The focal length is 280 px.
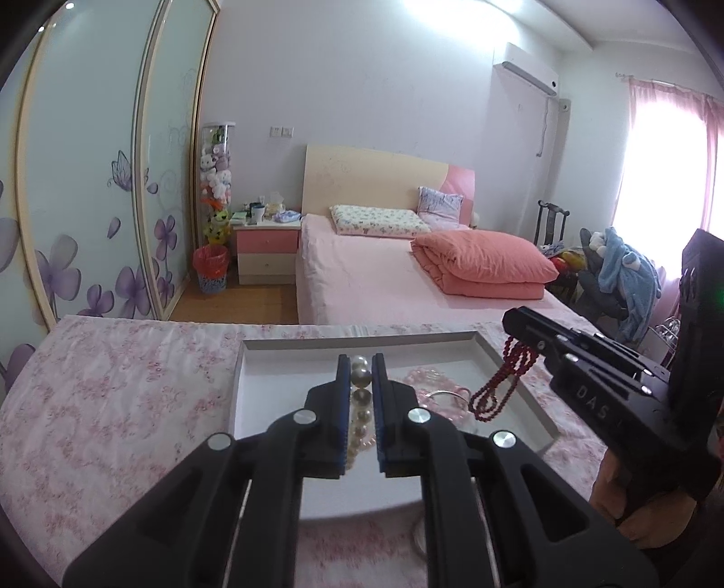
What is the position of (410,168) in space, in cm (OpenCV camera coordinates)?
(39.0, -100.2, 202.7)

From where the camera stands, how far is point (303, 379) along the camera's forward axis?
0.301 metres

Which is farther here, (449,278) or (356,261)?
(356,261)

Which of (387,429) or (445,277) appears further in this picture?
(445,277)

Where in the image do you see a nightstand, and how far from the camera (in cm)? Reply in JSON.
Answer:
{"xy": [267, 253], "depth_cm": 181.1}

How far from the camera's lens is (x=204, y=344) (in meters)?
0.323

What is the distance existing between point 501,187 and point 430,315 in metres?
2.061

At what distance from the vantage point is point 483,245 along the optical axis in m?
1.225

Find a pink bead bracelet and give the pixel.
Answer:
[425, 377]

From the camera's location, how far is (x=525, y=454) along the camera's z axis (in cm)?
5.5

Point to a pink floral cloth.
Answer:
(113, 384)

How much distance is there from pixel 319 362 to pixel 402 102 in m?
2.208

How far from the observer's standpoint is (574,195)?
2094 millimetres

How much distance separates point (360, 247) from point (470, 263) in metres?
0.655

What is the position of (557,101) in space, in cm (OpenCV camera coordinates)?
(218.9, -216.1, 192.7)

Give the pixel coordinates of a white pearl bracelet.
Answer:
(359,398)

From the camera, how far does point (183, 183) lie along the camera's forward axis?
1.517 m

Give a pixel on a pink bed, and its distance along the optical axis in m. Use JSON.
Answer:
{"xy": [384, 271], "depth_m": 1.334}

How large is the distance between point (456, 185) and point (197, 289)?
2217 mm

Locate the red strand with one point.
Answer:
(502, 384)

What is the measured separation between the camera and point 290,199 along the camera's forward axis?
200.2cm

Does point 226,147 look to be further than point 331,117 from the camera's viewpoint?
No

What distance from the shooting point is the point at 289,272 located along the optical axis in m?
1.912
